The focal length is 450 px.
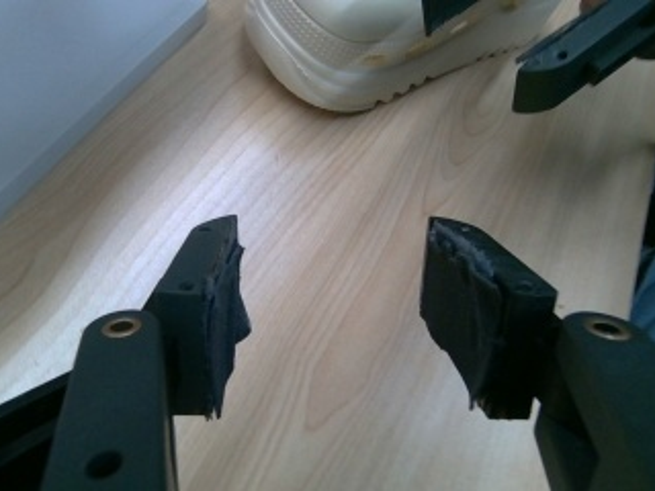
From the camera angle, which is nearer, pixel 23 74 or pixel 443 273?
pixel 443 273

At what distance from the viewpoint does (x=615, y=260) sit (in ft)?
0.911

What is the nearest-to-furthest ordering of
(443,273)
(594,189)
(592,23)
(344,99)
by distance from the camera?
(443,273) < (592,23) < (344,99) < (594,189)

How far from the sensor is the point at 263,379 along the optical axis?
0.180 meters

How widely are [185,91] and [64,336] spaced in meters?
0.138

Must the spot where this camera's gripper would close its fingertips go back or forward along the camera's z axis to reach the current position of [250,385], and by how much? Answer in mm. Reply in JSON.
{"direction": "forward", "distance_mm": 65}

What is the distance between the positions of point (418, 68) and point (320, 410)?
0.202 metres

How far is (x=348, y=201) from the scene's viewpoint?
0.764 feet

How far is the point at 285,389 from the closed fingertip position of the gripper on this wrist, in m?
0.091

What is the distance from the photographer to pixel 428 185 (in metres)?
0.256

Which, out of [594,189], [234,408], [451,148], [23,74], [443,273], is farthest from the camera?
[594,189]

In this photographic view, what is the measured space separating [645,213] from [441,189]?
0.152 meters

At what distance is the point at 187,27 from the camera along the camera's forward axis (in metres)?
0.240

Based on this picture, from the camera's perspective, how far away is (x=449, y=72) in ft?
1.006

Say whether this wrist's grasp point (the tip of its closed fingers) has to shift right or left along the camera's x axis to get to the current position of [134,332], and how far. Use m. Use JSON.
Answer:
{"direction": "left", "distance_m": 0.030}

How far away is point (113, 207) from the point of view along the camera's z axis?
0.190 m

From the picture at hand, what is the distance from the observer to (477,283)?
0.083m

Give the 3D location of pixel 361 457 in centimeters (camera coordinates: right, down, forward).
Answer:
(1.3, 8.5, 18.0)

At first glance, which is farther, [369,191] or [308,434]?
[369,191]

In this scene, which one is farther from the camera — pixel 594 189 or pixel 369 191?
pixel 594 189

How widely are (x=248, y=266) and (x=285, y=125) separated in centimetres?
8.7

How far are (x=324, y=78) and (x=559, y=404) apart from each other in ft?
0.638

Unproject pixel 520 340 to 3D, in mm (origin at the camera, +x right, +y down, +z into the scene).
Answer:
(32, 16, 76)

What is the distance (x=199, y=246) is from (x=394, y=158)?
18.5 cm

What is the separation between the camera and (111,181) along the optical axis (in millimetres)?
195

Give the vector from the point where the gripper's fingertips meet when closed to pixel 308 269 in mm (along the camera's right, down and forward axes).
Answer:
(-9, 9, 96)

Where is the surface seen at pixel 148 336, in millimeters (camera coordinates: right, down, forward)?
(-28, 14, 66)
